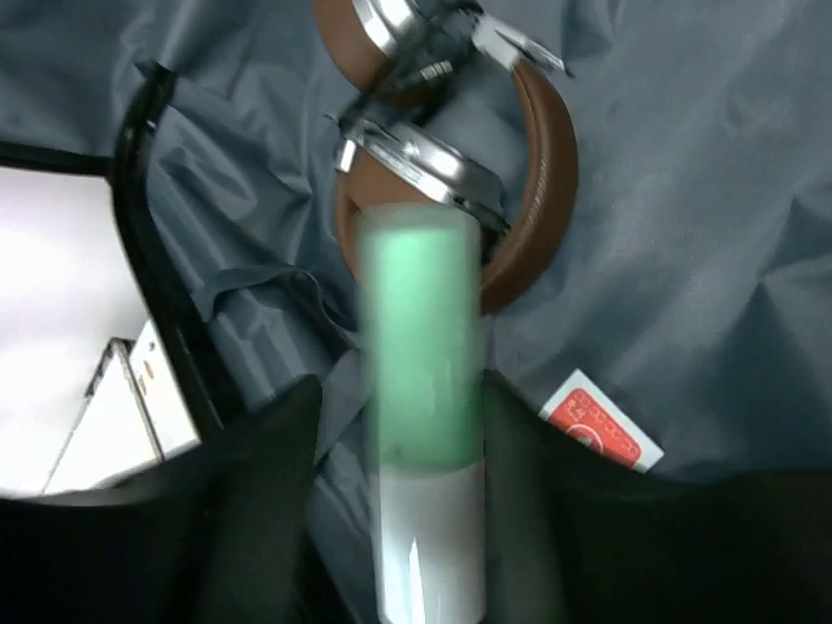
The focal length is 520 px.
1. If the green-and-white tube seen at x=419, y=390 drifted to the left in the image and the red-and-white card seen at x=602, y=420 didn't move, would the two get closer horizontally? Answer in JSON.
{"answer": "no"}
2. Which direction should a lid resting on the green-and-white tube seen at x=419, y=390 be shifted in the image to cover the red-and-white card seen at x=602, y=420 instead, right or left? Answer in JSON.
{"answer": "right"}
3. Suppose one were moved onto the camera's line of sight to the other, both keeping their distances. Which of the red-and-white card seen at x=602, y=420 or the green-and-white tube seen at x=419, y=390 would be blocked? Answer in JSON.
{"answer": "the red-and-white card"}
